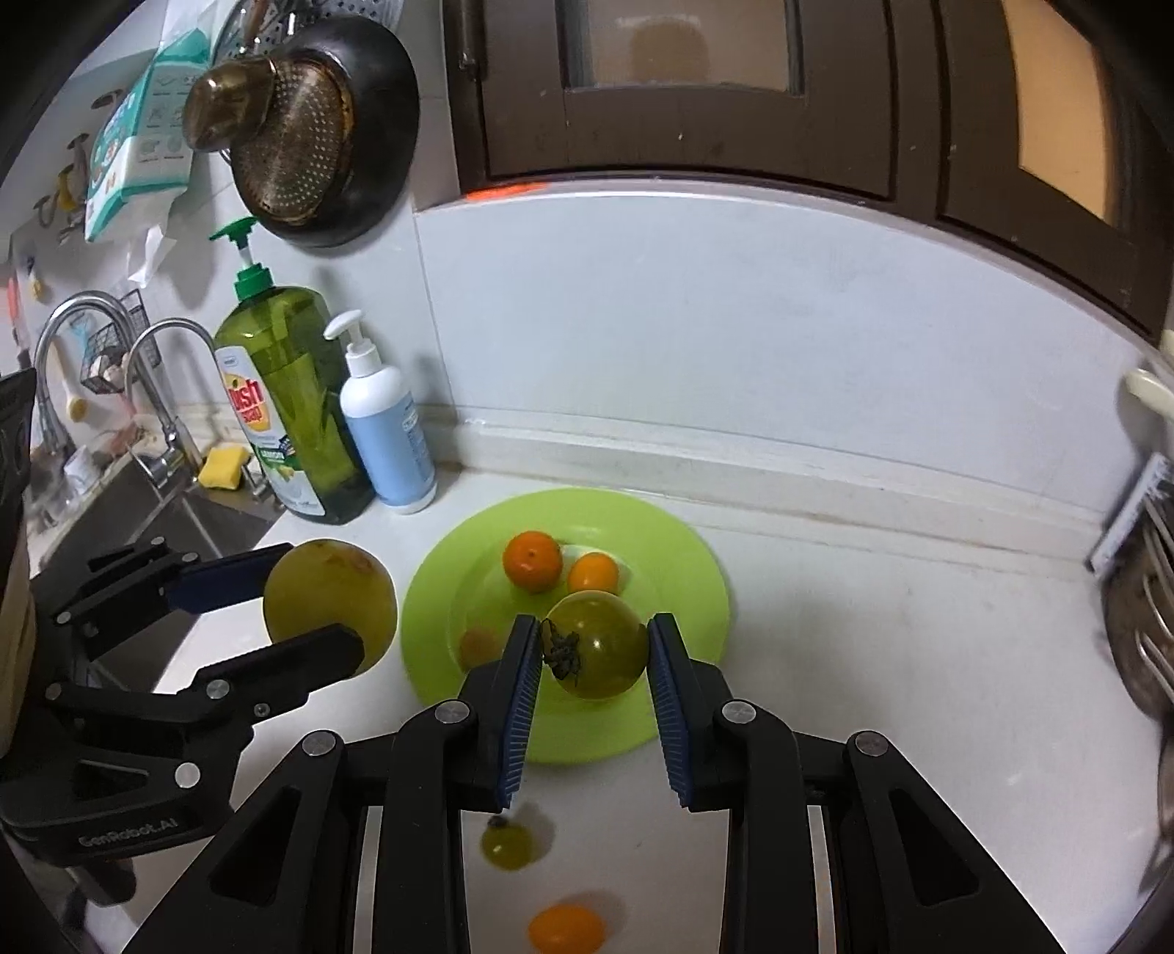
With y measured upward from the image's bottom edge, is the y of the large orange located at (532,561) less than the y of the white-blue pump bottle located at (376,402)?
Yes

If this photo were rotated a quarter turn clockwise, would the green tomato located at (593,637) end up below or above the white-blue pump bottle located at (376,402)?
Below

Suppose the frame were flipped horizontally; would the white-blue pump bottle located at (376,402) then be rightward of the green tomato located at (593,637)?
Yes

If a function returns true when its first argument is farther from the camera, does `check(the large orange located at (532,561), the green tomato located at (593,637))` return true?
Yes

